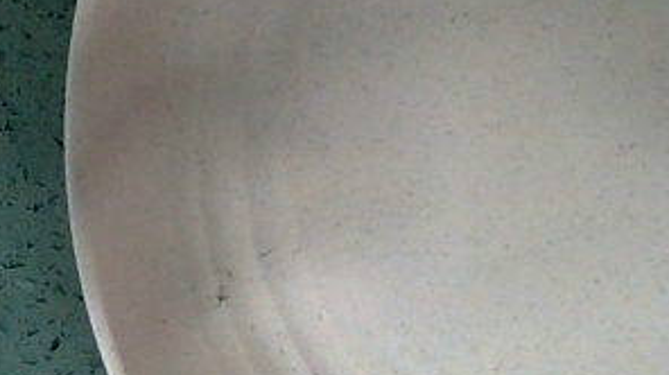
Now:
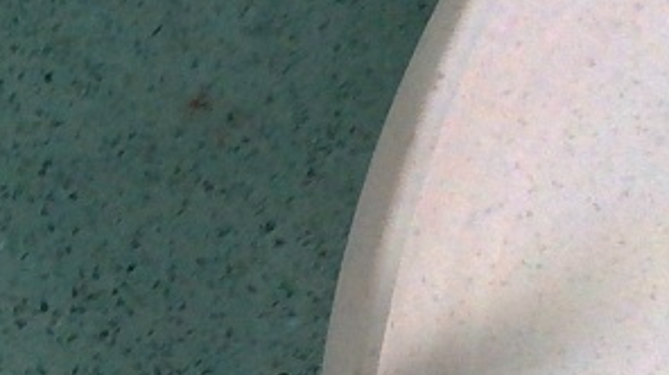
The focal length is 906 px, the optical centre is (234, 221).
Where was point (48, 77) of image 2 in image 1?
out of view
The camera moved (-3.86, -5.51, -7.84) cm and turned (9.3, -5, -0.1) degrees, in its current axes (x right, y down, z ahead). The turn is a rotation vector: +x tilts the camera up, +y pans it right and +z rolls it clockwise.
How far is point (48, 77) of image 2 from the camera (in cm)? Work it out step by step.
Same point in image 1: out of view, so can't triangulate
Depth by eye ≈ 26.0 cm
